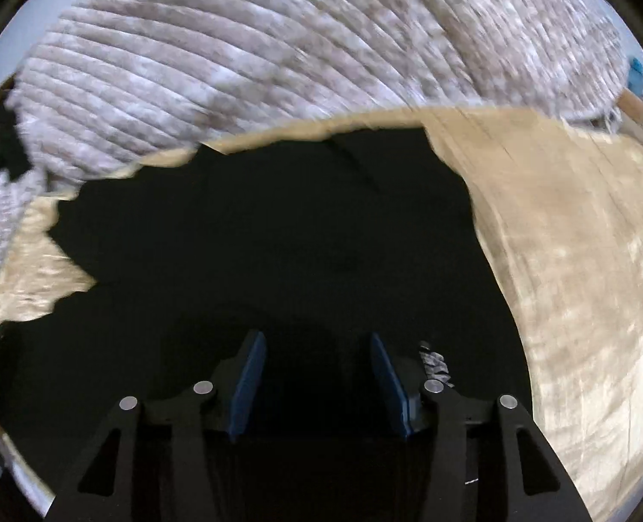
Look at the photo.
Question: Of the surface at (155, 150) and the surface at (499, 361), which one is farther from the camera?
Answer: Probably the surface at (155, 150).

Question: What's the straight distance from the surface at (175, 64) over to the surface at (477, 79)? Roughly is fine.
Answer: Somewhere around 47 cm.

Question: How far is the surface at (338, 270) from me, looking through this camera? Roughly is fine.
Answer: Depth: 15 cm.

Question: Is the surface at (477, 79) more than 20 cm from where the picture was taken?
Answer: Yes.

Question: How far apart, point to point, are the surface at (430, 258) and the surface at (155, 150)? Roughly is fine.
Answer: The distance is about 44 cm.

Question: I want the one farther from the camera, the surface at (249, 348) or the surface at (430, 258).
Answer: That would be the surface at (430, 258).

